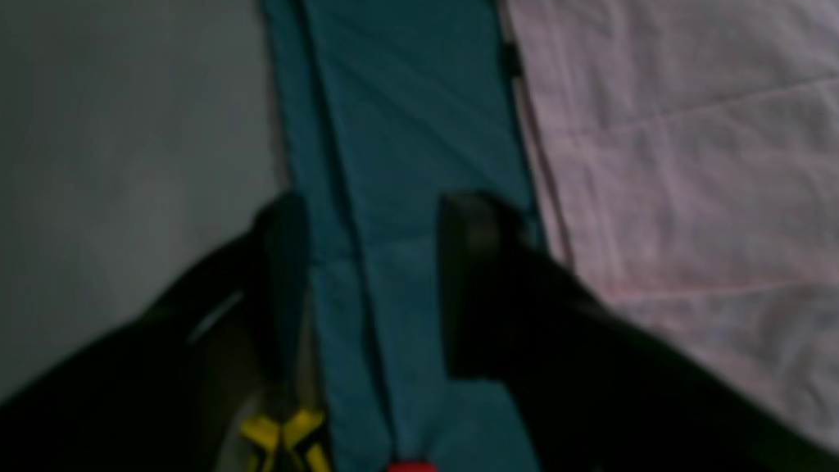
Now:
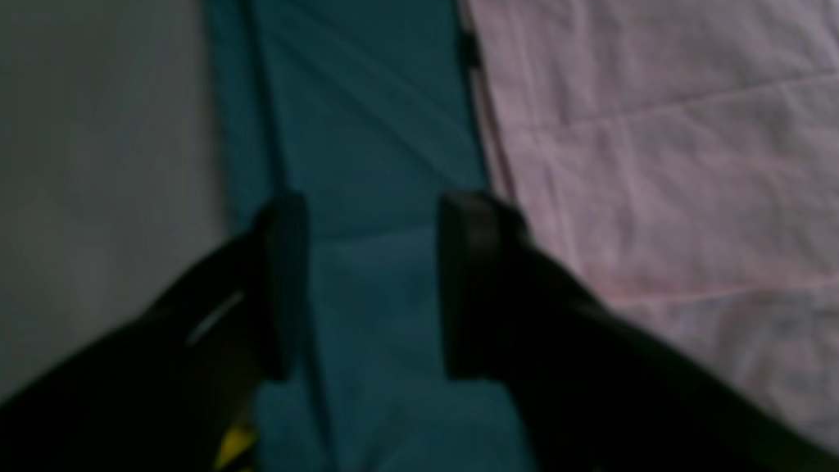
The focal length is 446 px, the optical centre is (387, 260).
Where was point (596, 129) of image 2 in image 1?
[635, 131]
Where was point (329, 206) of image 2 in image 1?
[385, 210]
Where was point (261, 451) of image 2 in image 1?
[331, 428]
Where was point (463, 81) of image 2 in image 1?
[506, 90]
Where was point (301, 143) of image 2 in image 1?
[359, 153]
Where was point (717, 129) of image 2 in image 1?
[755, 128]
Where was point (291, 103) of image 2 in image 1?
[349, 116]
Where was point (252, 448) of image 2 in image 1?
[323, 425]
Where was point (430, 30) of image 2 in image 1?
[476, 44]
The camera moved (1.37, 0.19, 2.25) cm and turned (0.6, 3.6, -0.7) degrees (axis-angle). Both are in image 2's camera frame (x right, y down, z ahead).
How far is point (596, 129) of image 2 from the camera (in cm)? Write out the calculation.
In image 1: (635, 131)
Lens distortion: small
Corrected for the turn = (635, 131) rotated by (-0.6, -3.6, 0.7) degrees = (600, 143)
Disparity in y = 143 - 129 = 14 px
Pixels from centre = 143 - 260 = -117 px
Depth = (focal length * move down - pixels from centre * move ahead) / disparity = (446 * 0.19 - (-117) * 2.25) / 14 = (84.74 - (-263.25)) / 14 = 347.99 / 14 = 24.9 cm
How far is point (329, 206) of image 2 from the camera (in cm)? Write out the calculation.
In image 1: (385, 210)
Lens distortion: small
Corrected for the turn = (385, 210) rotated by (-0.6, -3.6, 0.7) degrees = (358, 214)
Disparity in x = 358 - 329 = 29 px
Pixels from centre = 358 - 387 = -29 px
Depth = (focal length * move right - pixels from centre * move ahead) / disparity = (446 * 1.37 - (-29) * 2.25) / 29 = (611.02 - (-65.25)) / 29 = 676.27 / 29 = 23.3 cm
